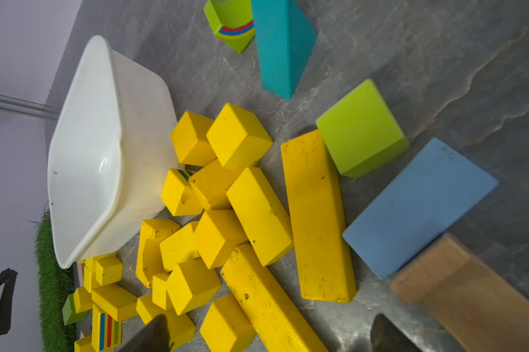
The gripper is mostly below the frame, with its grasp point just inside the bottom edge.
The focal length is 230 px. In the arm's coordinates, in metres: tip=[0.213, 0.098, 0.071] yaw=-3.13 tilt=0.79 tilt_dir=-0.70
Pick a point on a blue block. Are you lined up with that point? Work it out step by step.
Blue block: at (417, 209)
Where the gripper would land, going straight down: (317, 295)
Offset right in the image ≈ 0.049 m
Offset up in the image ≈ 0.047 m
Image right, in the arm's axes = (cos(yaw), sin(yaw)) = (cos(-3.13), sin(-3.13)) = (-1.000, -0.012)
Image up, in the arm's axes = (-sin(yaw), cos(yaw)) = (0.012, -1.000)
Move = offset right × image right + offset up × image up = 0.049 × (-1.000, -0.012) + 0.047 × (0.012, -1.000) = (-0.048, -0.048) m
New position = tip + move = (0.213, 0.098) + (-0.048, -0.048) = (0.165, 0.050) m
Length of the move = √((-0.048)² + (-0.048)²) = 0.068 m
Lined up (within 0.02 m)? 0.068 ≥ 0.02, so no
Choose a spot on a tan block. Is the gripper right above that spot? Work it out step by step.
Tan block: at (492, 319)
Where the gripper would land, going straight down: (317, 295)
Offset right in the image ≈ 0.072 m
Offset up in the image ≈ 0.007 m (as if seen from straight overhead; perspective puts the point's pixel below the landing spot)
Image right, in the arm's axes = (cos(yaw), sin(yaw)) = (cos(-3.13), sin(-3.13)) = (-1.000, -0.012)
Image up, in the arm's axes = (-sin(yaw), cos(yaw)) = (0.012, -1.000)
Move = offset right × image right + offset up × image up = 0.072 × (-1.000, -0.012) + 0.007 × (0.012, -1.000) = (-0.072, -0.008) m
New position = tip + move = (0.213, 0.098) + (-0.072, -0.008) = (0.141, 0.090) m
Length of the move = √((-0.072)² + (-0.008)²) = 0.072 m
Lined up (within 0.02 m)? 0.072 ≥ 0.02, so no
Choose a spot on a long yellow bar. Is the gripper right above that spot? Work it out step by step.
Long yellow bar: at (275, 319)
Where the gripper would land, going straight down: (317, 295)
Offset right in the image ≈ -0.030 m
Offset up in the image ≈ -0.021 m
Image right, in the arm's axes = (cos(yaw), sin(yaw)) = (cos(-3.13), sin(-3.13)) = (-1.000, -0.012)
Image up, in the arm's axes = (-sin(yaw), cos(yaw)) = (0.012, -1.000)
Move = offset right × image right + offset up × image up = -0.030 × (-1.000, -0.012) + (-0.021) × (0.012, -1.000) = (0.030, 0.021) m
New position = tip + move = (0.213, 0.098) + (0.030, 0.021) = (0.243, 0.119) m
Length of the move = √(0.030² + 0.021²) = 0.037 m
Lined up (within 0.02 m)? 0.037 ≥ 0.02, so no
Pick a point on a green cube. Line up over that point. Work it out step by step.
Green cube: at (361, 128)
Where the gripper would land, going straight down: (317, 295)
Offset right in the image ≈ 0.028 m
Offset up in the image ≈ 0.082 m
Image right, in the arm's axes = (cos(yaw), sin(yaw)) = (cos(-3.13), sin(-3.13)) = (-1.000, -0.012)
Image up, in the arm's axes = (-sin(yaw), cos(yaw)) = (0.012, -1.000)
Move = offset right × image right + offset up × image up = 0.028 × (-1.000, -0.012) + 0.082 × (0.012, -1.000) = (-0.027, -0.082) m
New position = tip + move = (0.213, 0.098) + (-0.027, -0.082) = (0.186, 0.016) m
Length of the move = √((-0.027)² + (-0.082)²) = 0.086 m
Lined up before moving (within 0.02 m)? 0.086 ≥ 0.02, so no
